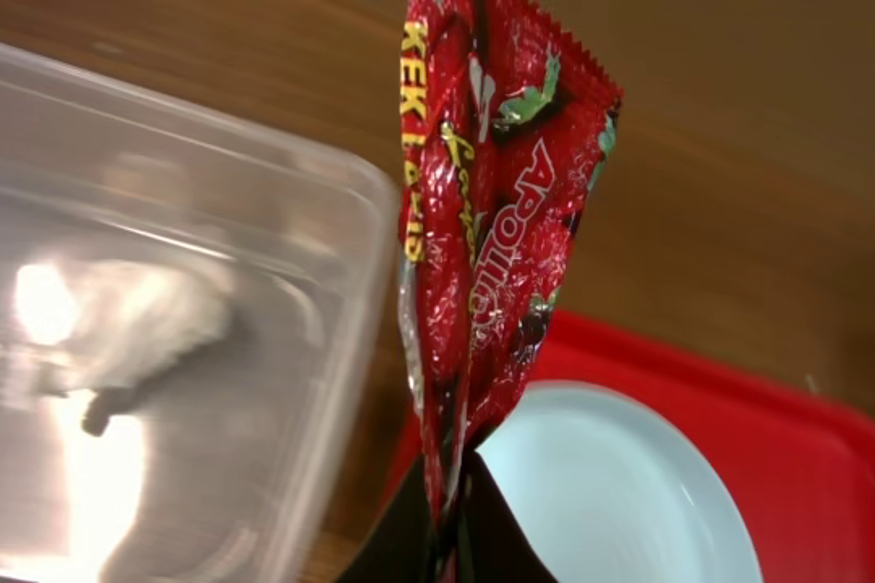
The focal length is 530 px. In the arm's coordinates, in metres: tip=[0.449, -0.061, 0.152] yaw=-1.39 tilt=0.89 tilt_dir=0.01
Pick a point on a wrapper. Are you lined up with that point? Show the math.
Wrapper: at (511, 97)
Spot straight below the gripper: (378, 506)
Error right in the picture ~ 0.003 m
Error up in the picture ~ 0.057 m
Picture right, in the arm's axes = (cos(yaw), sin(yaw)) = (cos(-1.39), sin(-1.39)) = (0.180, -0.984)
Picture up, in the arm's axes = (-sin(yaw), cos(yaw)) = (0.984, 0.180)
Move = error right * picture right + error up * picture up = 0.003 * (0.180, -0.984) + 0.057 * (0.984, 0.180) = (0.057, 0.007) m
Goal = tip + move = (0.449, -0.061) + (0.057, 0.007) = (0.506, -0.054) m
Length of the move = sqrt(0.057**2 + 0.007**2) = 0.057 m
Lined up (within 0.02 m)? 0.057 >= 0.02, so no
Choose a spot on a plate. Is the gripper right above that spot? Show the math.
Plate: at (616, 493)
Spot straight below the gripper: (378, 506)
Error right in the picture ~ 0.118 m
Error up in the picture ~ 0.008 m
Picture right, in the arm's axes = (cos(yaw), sin(yaw)) = (cos(-1.39), sin(-1.39)) = (0.180, -0.984)
Picture up, in the arm's axes = (-sin(yaw), cos(yaw)) = (0.984, 0.180)
Move = error right * picture right + error up * picture up = 0.118 * (0.180, -0.984) + 0.008 * (0.984, 0.180) = (0.029, -0.115) m
Goal = tip + move = (0.449, -0.061) + (0.029, -0.115) = (0.478, -0.176) m
Length of the move = sqrt(0.029**2 + (-0.115)**2) = 0.119 m
Lined up (within 0.02 m)? 0.119 >= 0.02, so no
